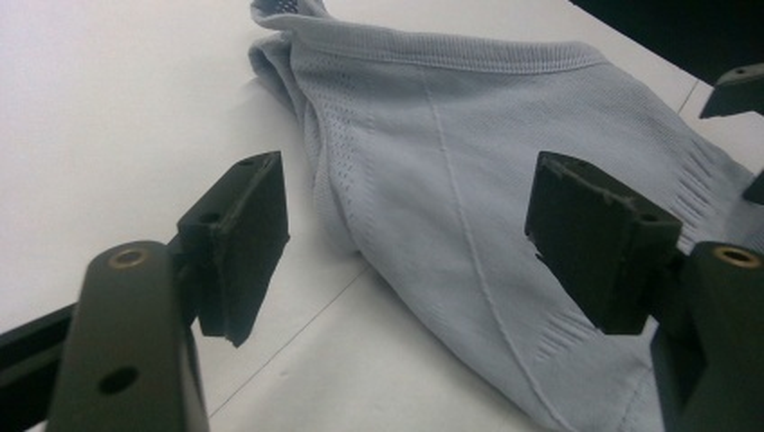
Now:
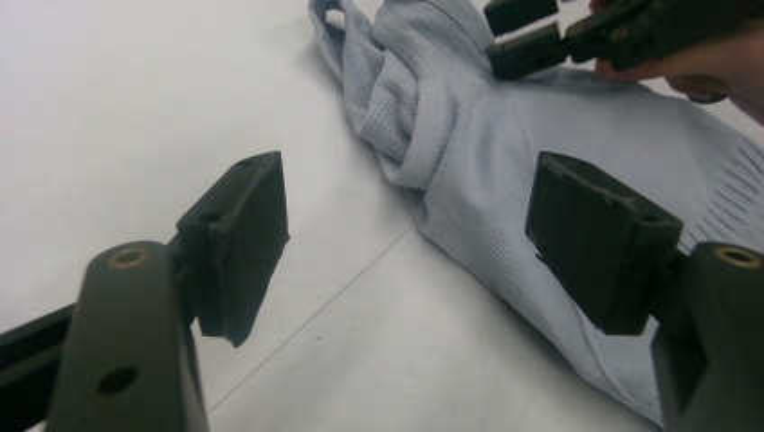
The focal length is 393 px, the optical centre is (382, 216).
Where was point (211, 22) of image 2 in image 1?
[185, 54]
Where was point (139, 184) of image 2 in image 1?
[109, 222]
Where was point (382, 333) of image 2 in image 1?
[350, 365]
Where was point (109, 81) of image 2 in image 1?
[81, 119]
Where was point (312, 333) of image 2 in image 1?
[279, 368]
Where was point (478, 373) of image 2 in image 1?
[446, 402]
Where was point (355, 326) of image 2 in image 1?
[323, 359]
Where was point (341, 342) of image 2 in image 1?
[308, 376]
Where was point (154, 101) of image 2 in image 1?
[126, 137]
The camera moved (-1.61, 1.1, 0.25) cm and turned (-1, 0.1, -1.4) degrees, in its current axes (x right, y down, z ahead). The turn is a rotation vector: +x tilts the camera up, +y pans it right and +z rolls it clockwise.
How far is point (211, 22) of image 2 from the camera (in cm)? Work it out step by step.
Same point in image 1: (185, 54)
Lens distortion: small
With the camera's turn undone = (185, 54) rotated by (1, -0.1, 1.4) degrees = (187, 41)
Disparity in x = 187 − 211 = -24 px
Pixels from centre = 187 − 382 = -195 px
Depth = (focal length × move right − pixels from centre × move ahead) ÷ disparity = (393 × (-1.61) − (-195) × 0.25) ÷ (-24) = (-632.73 − (-48.75)) ÷ (-24) = -583.98 ÷ (-24) = 24.3 cm
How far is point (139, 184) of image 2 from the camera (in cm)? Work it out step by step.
Same point in image 1: (109, 222)
Lens distortion: small
With the camera's turn undone = (109, 222) rotated by (1, -0.1, 1.4) degrees = (108, 208)
Disparity in x = 108 − 139 = -31 px
Pixels from centre = 108 − 382 = -274 px
Depth = (focal length × move right − pixels from centre × move ahead) ÷ disparity = (393 × (-1.61) − (-274) × 0.25) ÷ (-31) = (-632.73 − (-68.5)) ÷ (-31) = -564.23 ÷ (-31) = 18.2 cm
